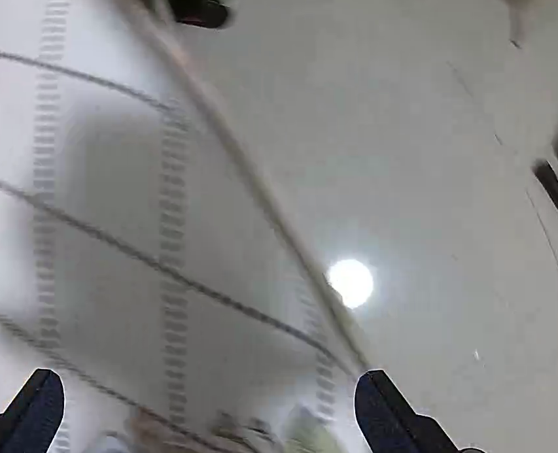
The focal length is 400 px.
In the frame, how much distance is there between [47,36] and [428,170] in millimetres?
732

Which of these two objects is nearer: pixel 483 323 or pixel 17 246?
pixel 17 246

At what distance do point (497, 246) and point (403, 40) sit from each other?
18.37 inches

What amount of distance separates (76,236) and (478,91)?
2.818ft

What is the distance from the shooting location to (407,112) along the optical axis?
766 mm

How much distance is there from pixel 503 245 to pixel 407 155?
0.925 feet

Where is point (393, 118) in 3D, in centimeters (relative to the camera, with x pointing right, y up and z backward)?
(23.3, 21.6, -76.6)

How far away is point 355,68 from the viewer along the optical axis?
769 millimetres

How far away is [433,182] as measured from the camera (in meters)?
0.764

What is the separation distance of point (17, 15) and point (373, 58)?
2.406ft

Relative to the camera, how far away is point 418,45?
767mm

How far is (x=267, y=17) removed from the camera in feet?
2.530

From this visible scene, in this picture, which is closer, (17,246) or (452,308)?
(17,246)

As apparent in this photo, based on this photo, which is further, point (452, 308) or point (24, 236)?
point (452, 308)

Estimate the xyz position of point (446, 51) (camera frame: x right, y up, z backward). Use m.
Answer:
(0.376, 0.380, -0.766)

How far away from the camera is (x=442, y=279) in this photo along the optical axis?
0.761 metres

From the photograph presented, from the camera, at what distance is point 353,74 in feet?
2.521

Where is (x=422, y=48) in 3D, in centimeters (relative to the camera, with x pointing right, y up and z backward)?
(31.8, 38.1, -76.7)

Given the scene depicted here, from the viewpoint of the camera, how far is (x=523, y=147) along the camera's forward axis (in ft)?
2.507

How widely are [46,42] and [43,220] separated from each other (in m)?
0.092

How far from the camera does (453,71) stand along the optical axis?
0.765m
